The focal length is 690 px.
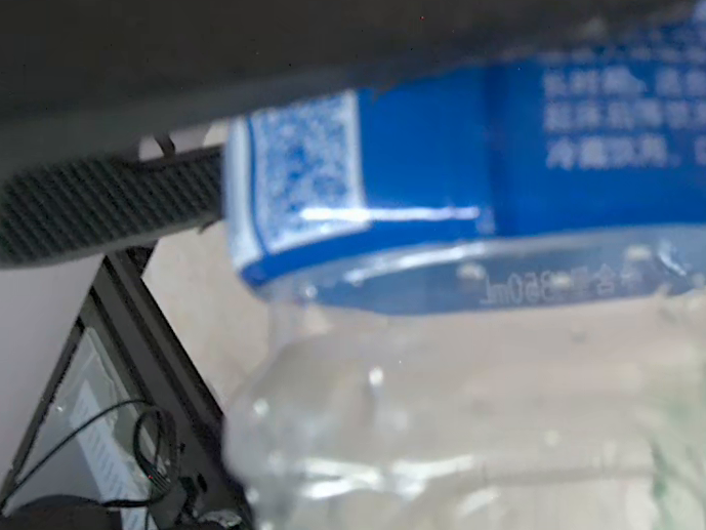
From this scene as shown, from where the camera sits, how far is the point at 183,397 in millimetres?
580

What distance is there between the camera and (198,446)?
21.51 inches

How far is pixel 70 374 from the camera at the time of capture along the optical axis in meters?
0.719

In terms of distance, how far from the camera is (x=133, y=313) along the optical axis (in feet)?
2.150

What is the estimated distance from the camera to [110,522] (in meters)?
0.408

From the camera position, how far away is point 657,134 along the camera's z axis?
4.5 cm
